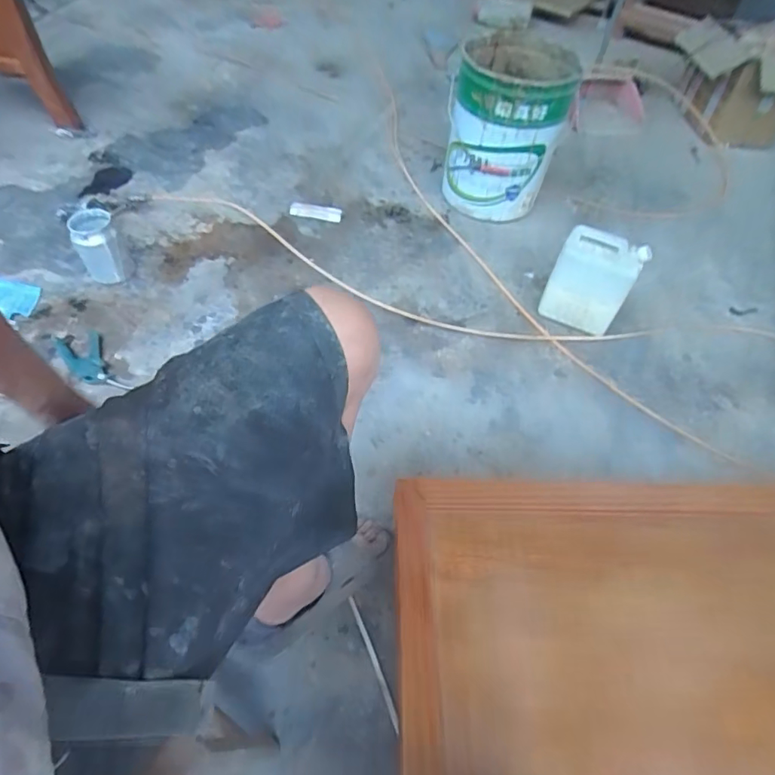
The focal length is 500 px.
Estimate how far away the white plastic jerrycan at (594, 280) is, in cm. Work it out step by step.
Edge pixels: (614, 234), (572, 328)
Physical size ≈ 22.0 cm
Size in pixels = sqrt((614 - 572)^2 + (328 - 234)^2) = 103 px
Distance from the camera = focal length * physical size / size in pixels = 500 * 22.0 / 103 = 106.8 cm
